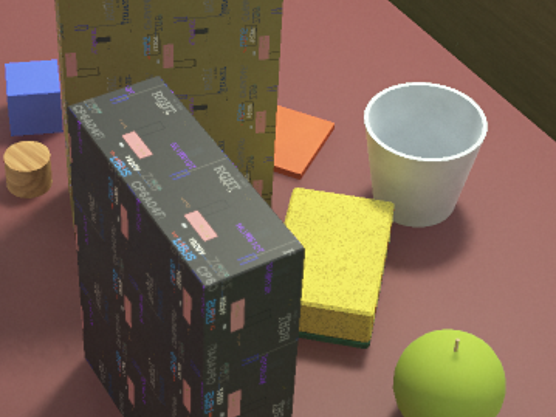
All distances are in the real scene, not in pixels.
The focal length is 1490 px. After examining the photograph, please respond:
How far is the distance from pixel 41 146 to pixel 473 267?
333mm

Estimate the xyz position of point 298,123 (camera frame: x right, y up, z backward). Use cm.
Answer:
(1.6, 6.7, -118.1)

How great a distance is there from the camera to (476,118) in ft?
3.587

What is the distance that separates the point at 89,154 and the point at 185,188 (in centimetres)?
7.2

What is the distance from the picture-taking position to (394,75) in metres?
1.240

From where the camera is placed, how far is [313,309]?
100.1 cm

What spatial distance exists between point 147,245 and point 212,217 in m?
0.043

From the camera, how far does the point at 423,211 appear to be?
3.591ft

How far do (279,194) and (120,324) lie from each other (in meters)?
0.259

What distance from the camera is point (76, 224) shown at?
2.993 ft

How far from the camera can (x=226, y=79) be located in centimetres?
100.6

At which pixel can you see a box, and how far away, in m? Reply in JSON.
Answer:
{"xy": [186, 299], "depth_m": 0.782}

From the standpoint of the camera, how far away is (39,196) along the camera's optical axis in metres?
1.116

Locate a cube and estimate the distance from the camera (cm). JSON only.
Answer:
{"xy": [33, 98], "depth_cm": 114.2}

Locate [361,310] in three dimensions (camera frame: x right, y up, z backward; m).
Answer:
(0.056, -0.068, -0.997)

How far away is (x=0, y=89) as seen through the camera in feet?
3.960
